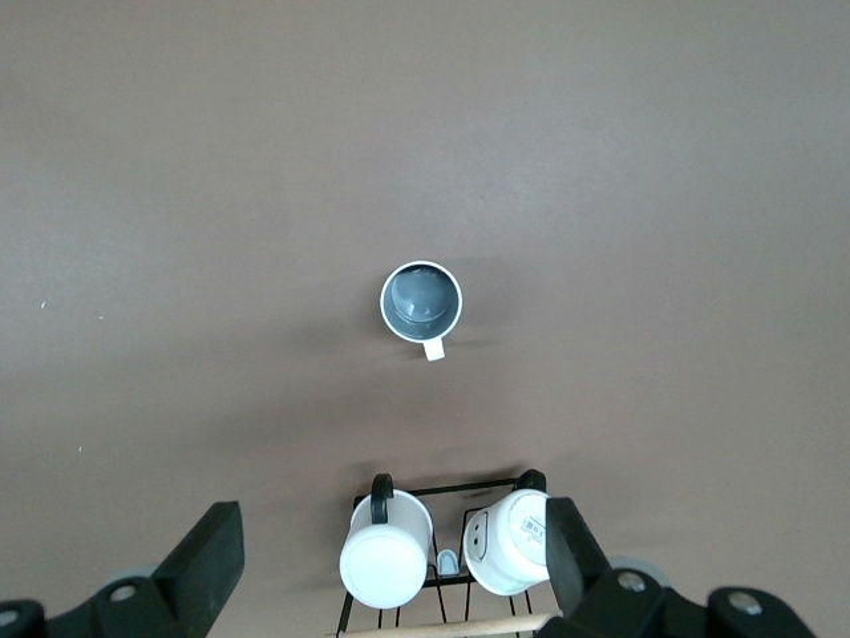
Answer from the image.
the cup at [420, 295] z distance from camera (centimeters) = 61
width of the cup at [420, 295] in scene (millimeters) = 94
